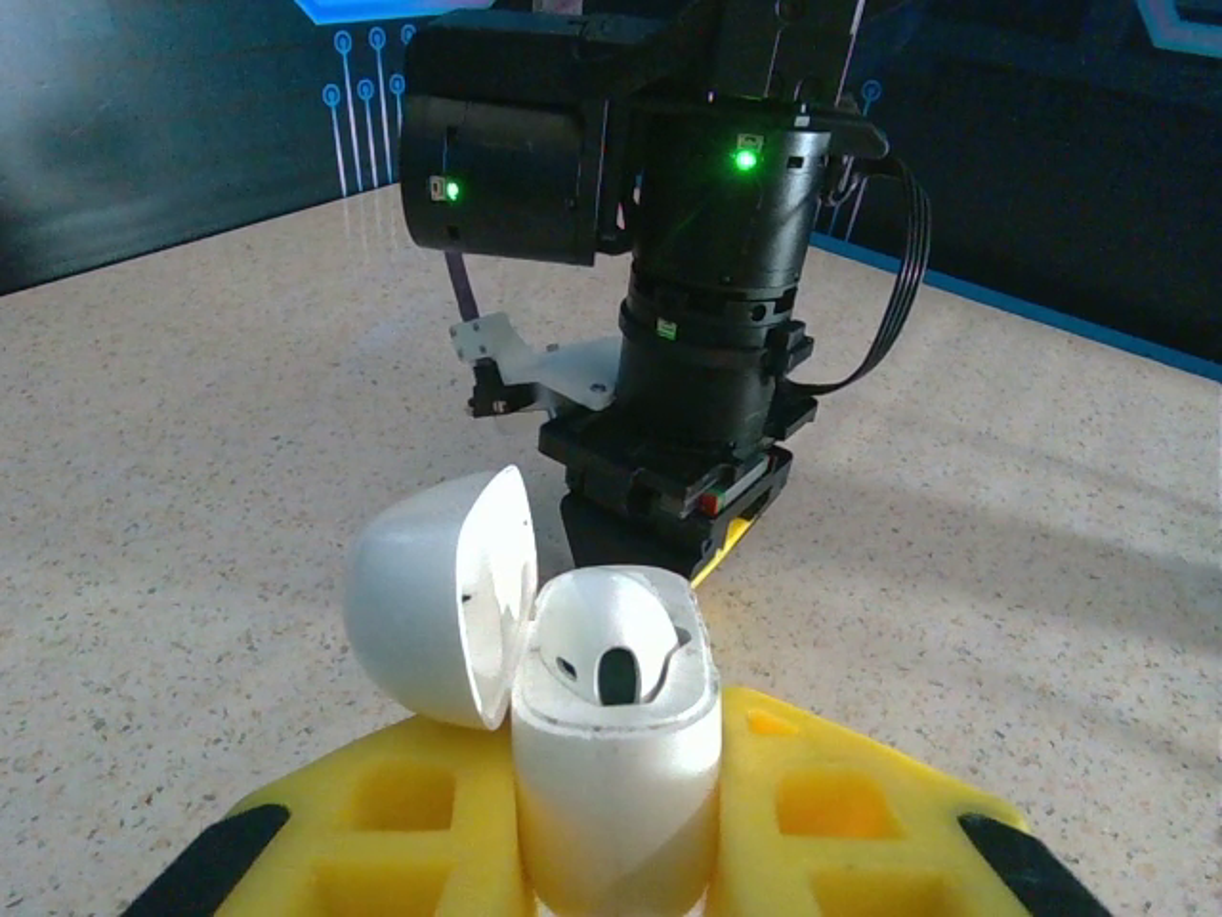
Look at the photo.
> Is the white earbud seen at (x=608, y=639) narrow enough to fit between gripper fingers that open to 3 centimeters? True or false?
true
> Given the location of the white earbud seen at (x=608, y=639), what camera-frame translation (left/right, up/down, forward/back) would bring the lid seen at (x=443, y=572) to it?
1.4 centimeters to the right; 0.7 centimeters down; 0.3 centimeters forward
